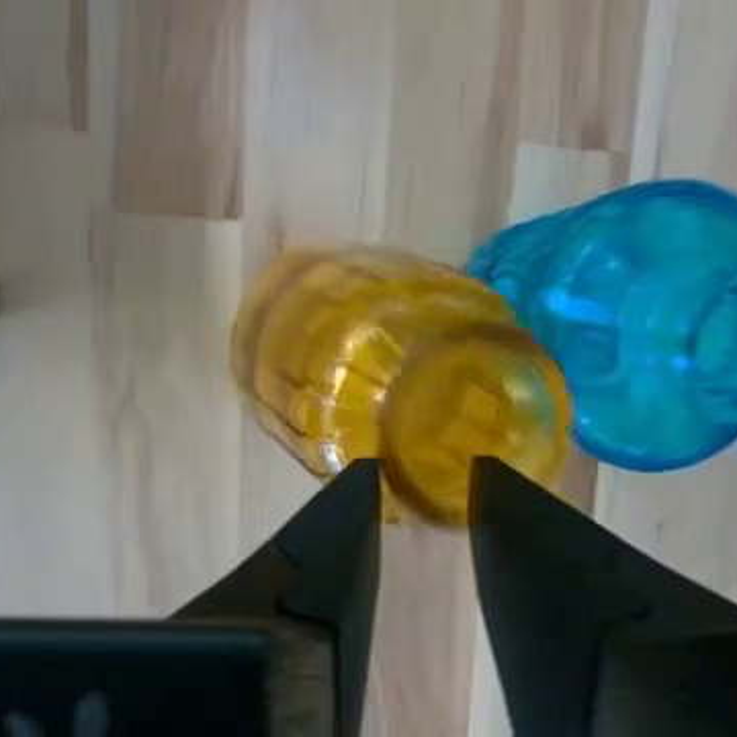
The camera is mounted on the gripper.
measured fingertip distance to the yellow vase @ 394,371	2.1 centimetres
